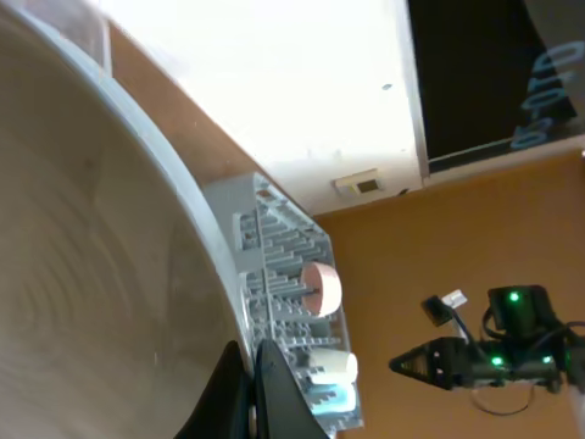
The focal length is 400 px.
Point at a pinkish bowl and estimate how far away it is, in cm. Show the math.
Pixel: (322, 287)
Edge pixels: (321, 264), (321, 316)
Apparent size = 316 - 264 = 52 px
True size: about 10.4 cm
Depth = focal length * true size / apparent size = 400 * 10.4 / 52 = 80.0 cm
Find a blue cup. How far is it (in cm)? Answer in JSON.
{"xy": [338, 394], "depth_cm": 81.5}
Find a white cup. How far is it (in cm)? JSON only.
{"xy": [335, 364], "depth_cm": 79.5}
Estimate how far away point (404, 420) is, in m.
1.068
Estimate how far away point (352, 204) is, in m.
1.226
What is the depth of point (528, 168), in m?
1.096
